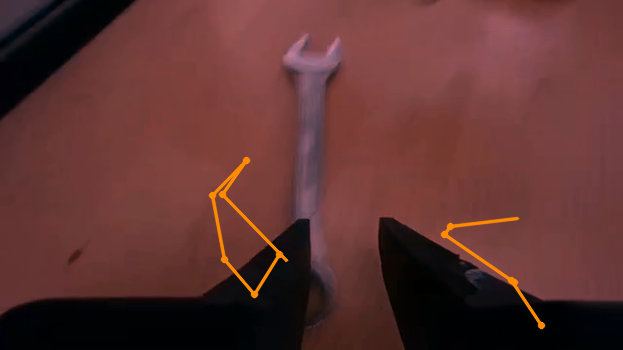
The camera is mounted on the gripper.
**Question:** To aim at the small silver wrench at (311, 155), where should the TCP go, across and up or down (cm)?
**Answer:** left 1.1 cm, up 1.8 cm

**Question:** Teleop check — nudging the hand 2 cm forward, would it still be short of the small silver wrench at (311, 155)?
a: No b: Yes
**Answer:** b

